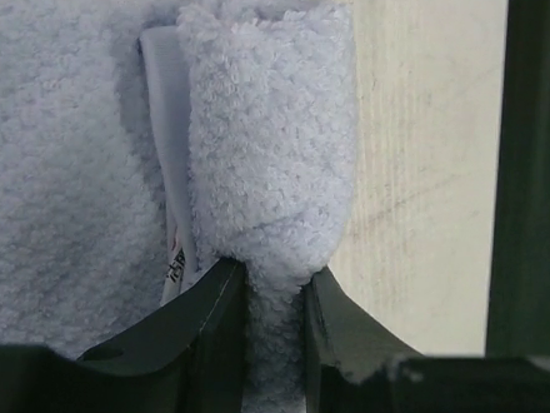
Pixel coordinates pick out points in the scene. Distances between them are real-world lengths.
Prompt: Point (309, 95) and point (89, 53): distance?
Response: The Euclidean distance from point (309, 95) to point (89, 53) measures 0.053 m.

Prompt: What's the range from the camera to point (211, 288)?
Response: The distance from the camera to point (211, 288) is 0.105 m.

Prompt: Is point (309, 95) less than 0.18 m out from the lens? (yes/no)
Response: yes

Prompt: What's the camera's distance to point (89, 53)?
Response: From the viewpoint of this photo, point (89, 53) is 0.117 m away.

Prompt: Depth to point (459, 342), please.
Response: Seen from the camera, point (459, 342) lies at a depth of 0.266 m.

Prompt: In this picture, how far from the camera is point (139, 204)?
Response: Point (139, 204) sits 0.130 m from the camera.

